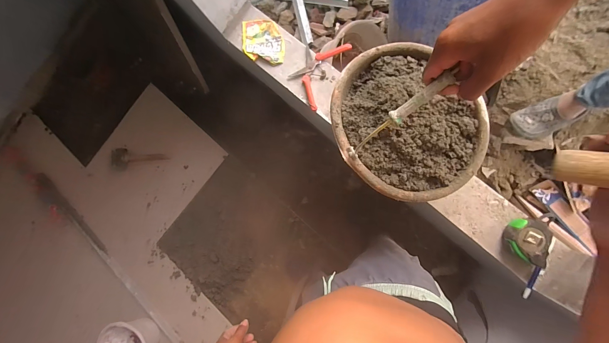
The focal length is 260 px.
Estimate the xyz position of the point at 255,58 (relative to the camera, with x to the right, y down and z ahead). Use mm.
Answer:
(-137, -313, 734)

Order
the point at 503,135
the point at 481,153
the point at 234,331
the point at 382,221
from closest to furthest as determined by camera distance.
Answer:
the point at 481,153 → the point at 234,331 → the point at 503,135 → the point at 382,221

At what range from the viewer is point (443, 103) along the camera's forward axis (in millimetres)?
454

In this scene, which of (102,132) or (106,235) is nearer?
(106,235)

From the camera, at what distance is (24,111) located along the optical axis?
1.437 metres

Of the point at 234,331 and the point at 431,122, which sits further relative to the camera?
the point at 234,331

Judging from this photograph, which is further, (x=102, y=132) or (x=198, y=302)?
(x=102, y=132)

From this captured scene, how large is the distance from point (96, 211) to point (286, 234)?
96.7 centimetres

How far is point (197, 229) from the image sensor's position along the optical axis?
126.7 cm

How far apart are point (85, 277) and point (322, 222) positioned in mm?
1230

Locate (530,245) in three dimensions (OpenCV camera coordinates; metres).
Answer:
(0.471, 0.155, 0.552)

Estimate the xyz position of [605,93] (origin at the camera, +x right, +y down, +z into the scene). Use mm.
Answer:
(829, -214, 730)

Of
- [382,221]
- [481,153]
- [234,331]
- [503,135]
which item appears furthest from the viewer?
[382,221]

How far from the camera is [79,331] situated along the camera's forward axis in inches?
53.69

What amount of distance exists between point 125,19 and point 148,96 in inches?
18.00

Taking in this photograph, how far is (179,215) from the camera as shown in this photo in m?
1.294

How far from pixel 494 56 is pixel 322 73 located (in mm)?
498

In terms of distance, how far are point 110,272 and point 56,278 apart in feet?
0.691

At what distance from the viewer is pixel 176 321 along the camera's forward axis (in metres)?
1.235

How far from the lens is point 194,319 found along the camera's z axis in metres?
1.232

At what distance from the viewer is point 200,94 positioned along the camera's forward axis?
1377 mm

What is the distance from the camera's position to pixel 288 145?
129.1 centimetres

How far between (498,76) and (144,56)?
1725 mm
